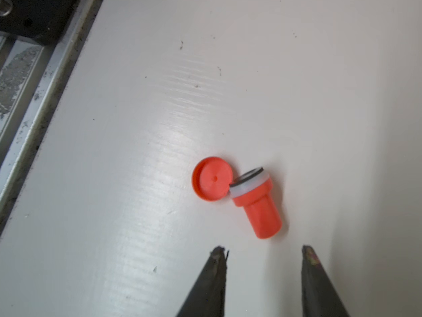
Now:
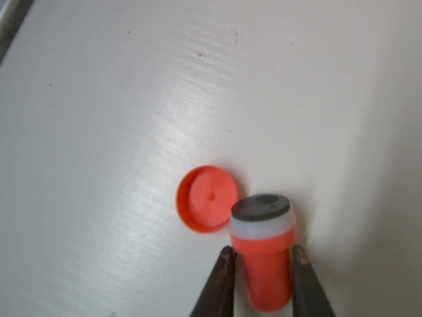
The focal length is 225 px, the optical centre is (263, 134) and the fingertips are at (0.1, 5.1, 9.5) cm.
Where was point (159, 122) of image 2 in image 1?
[174, 134]
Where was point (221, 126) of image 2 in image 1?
[216, 131]
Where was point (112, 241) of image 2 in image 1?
[149, 219]
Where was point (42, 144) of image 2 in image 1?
[92, 160]
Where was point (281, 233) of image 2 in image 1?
[261, 183]
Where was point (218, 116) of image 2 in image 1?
[214, 125]
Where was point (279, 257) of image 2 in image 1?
[264, 199]
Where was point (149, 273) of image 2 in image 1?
[177, 237]
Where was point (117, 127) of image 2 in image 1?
[145, 141]
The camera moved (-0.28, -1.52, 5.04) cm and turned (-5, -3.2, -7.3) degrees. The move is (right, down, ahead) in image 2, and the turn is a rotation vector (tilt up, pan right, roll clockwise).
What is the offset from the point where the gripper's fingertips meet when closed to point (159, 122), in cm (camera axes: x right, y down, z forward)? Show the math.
Match in image 1: (174, 134)
Lens distortion: small
With the camera's turn undone = (174, 134) rotated by (5, 3.2, 7.3) degrees = (190, 104)
Disparity in x = 190 - 159 = 31 px
Pixels from centre = 190 - 263 = -73 px
Depth = (focal length * move right - pixels from centre * move ahead) / disparity = (225 * (-0.28) - (-73) * 5.04) / 31 = (-63 - (-367.92)) / 31 = 304.92 / 31 = 9.8 cm
Right of the camera = (x - centre x) * depth / focal length = (159 - 263) * 9.8 / 225 = -4.5 cm
Down from the camera = (y - centre y) * depth / focal length = (122 - 134) * 9.8 / 225 = -0.5 cm
Offset = (right, down, depth) - fingertips = (-4.5, -0.5, 9.8) - (0.1, 5.1, 9.5) = (-4.6, -5.6, 0.3) cm
Would closing now pinch that exact spot? no
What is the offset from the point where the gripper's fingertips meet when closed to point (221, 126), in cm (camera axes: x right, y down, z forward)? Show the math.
Match in image 1: (216, 131)
Lens distortion: small
With the camera's turn undone = (216, 131) rotated by (5, 3.2, 7.3) degrees = (231, 106)
Disparity in y = 106 - 126 = -20 px
Pixels from centre = 106 - 134 = -28 px
Depth = (focal length * move down - pixels from centre * move ahead) / disparity = (225 * (-1.52) - (-28) * 5.04) / (-20) = (-342 - (-141.12)) / (-20) = -200.88 / (-20) = 10.0 cm
Right of the camera = (x - centre x) * depth / focal length = (221 - 263) * 10.0 / 225 = -1.9 cm
Down from the camera = (y - centre y) * depth / focal length = (126 - 134) * 10.0 / 225 = -0.4 cm
Offset = (right, down, depth) - fingertips = (-1.9, -0.4, 10.0) - (0.1, 5.1, 9.5) = (-2.0, -5.5, 0.5) cm
Would closing now pinch that exact spot? no
